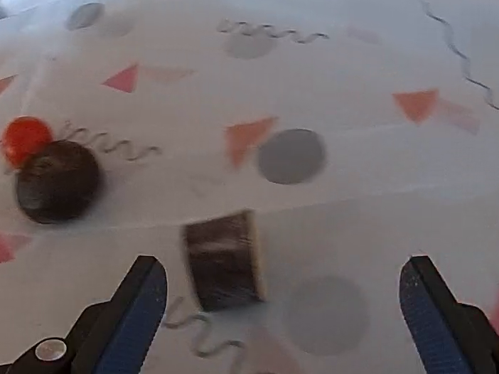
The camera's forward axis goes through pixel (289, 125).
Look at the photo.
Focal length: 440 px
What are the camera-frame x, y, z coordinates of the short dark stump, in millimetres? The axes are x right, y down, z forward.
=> (-18, 39, 133)
